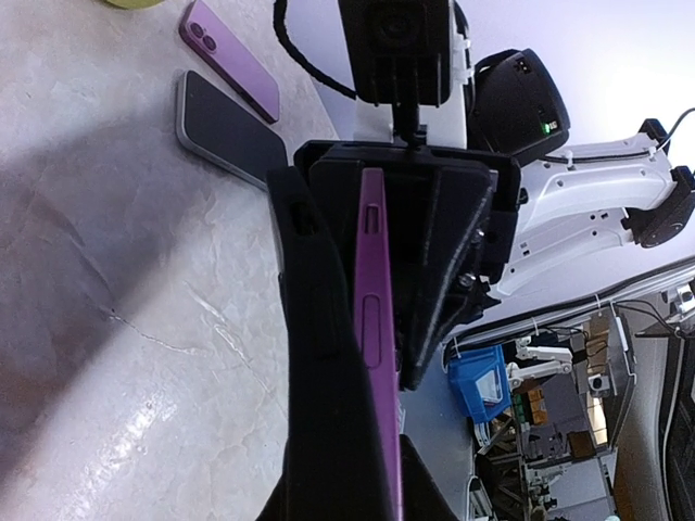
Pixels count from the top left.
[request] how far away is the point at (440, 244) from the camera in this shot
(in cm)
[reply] 11.7
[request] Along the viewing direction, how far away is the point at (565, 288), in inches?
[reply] 27.6
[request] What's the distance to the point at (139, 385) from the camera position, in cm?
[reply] 15.9
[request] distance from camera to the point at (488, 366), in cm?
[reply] 73.9
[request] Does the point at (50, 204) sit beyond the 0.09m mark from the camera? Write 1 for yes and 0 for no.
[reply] 1
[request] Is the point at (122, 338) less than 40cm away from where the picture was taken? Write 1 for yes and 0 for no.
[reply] 1
